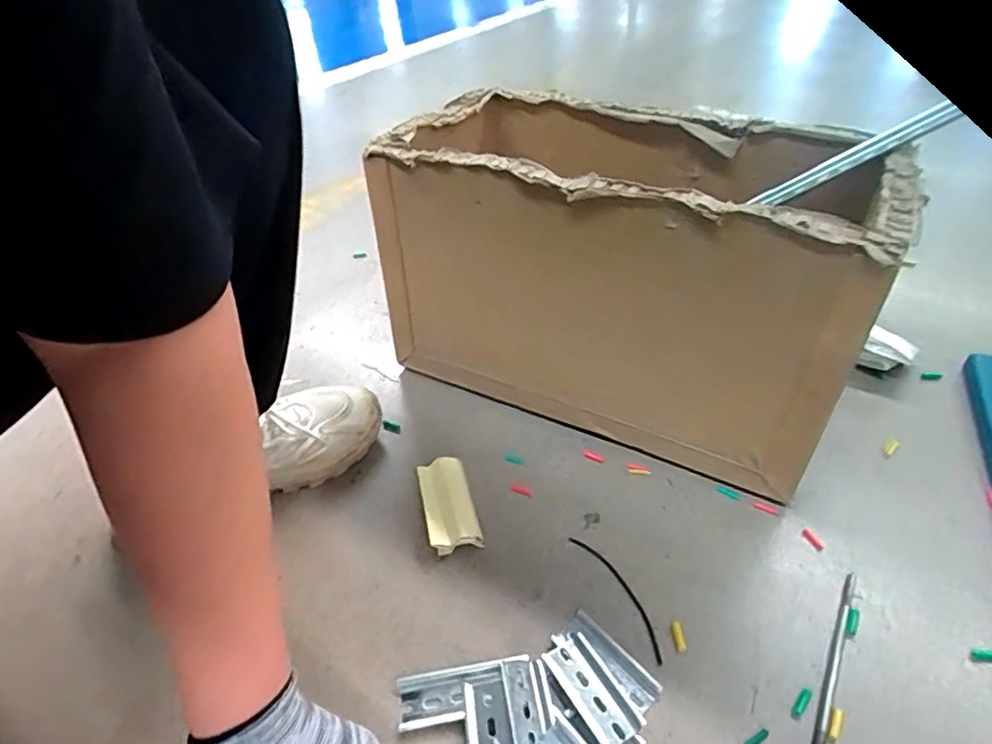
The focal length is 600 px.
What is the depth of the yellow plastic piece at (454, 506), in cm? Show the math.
Edges: (437, 458), (458, 547)
Real size ≈ 8.7 cm
Size in pixels = √((458 - 437)² + (547 - 458)²) = 91 px
Depth = focal length · real size / size in pixels = 600 · 8.7 / 91 = 57.4 cm
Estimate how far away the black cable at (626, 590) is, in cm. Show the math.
Edges: (572, 536), (663, 663)
Real size ≈ 12.9 cm
Size in pixels = √((663 - 572)² + (663 - 536)²) = 156 px
Depth = focal length · real size / size in pixels = 600 · 12.9 / 156 = 49.6 cm
